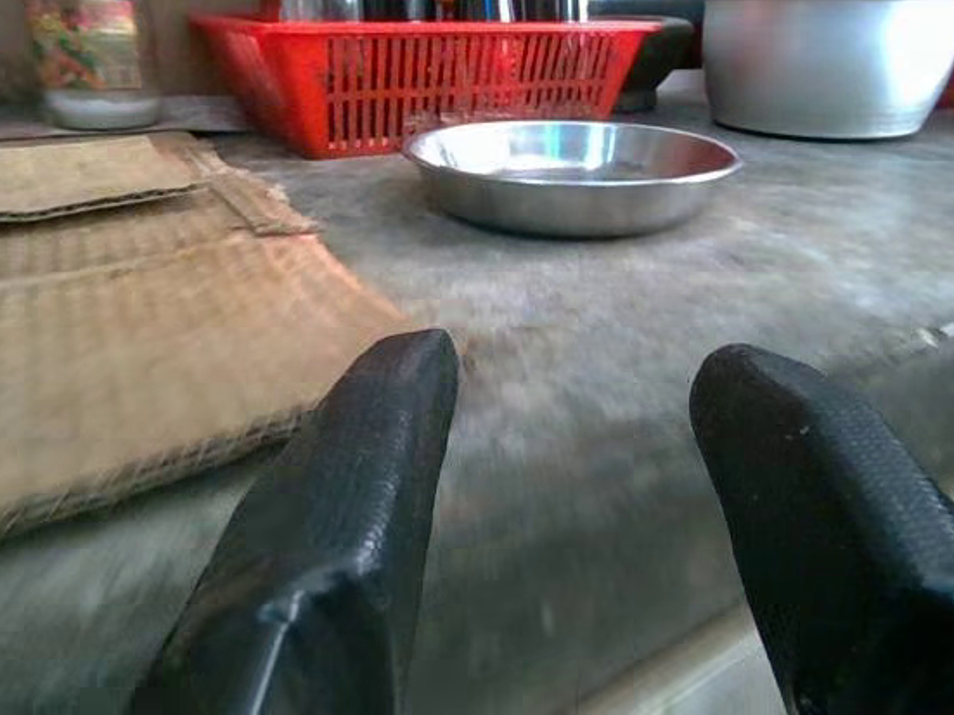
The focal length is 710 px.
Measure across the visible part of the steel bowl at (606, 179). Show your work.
Real span ≈ 12.8 cm
Opposite edges: (423, 179), (717, 179)
Span in the image = 717 − 423 = 294 px
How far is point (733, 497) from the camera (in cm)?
9.0
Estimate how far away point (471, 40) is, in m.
0.461
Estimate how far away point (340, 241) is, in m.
0.301
